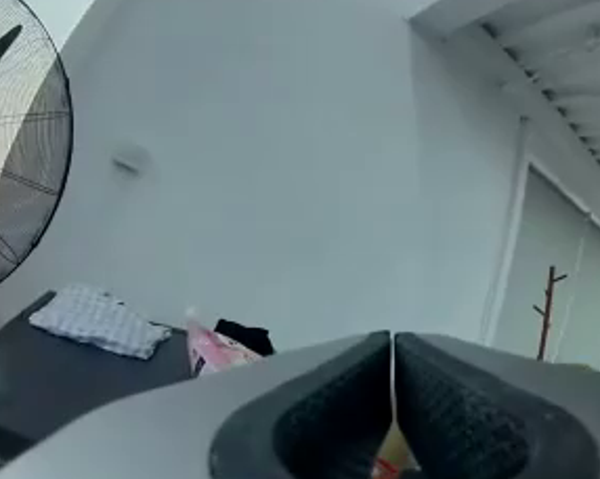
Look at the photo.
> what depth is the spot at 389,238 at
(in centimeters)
151.9 centimeters
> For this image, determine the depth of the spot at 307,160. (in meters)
1.324 meters
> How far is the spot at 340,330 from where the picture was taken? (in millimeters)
1491 millimeters
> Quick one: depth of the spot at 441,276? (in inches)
66.1 inches
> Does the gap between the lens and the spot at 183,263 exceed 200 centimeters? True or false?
false
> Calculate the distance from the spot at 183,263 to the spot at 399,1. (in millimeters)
1660 millimeters
